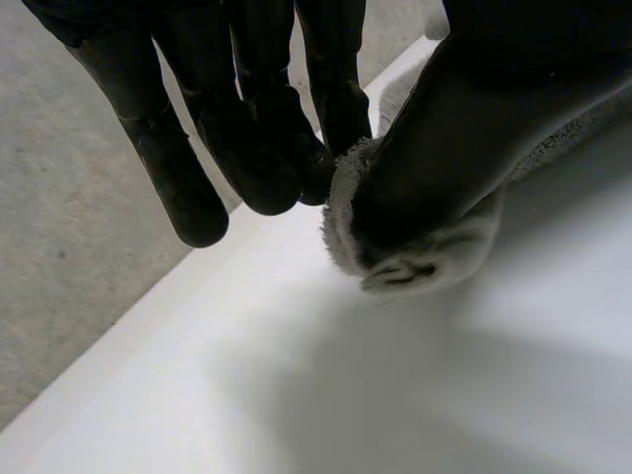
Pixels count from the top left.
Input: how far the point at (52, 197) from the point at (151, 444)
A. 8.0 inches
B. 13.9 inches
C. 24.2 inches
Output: B.
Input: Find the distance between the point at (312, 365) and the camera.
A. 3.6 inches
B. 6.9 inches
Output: B.
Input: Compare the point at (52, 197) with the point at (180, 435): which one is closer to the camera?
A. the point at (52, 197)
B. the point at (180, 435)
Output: B.
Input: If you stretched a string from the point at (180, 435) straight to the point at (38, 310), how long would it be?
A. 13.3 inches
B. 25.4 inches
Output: A.
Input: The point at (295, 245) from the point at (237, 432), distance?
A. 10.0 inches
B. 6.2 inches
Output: B.
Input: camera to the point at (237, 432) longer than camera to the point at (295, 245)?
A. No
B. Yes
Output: A.
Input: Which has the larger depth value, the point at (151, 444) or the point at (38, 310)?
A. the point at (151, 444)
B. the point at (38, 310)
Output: B.
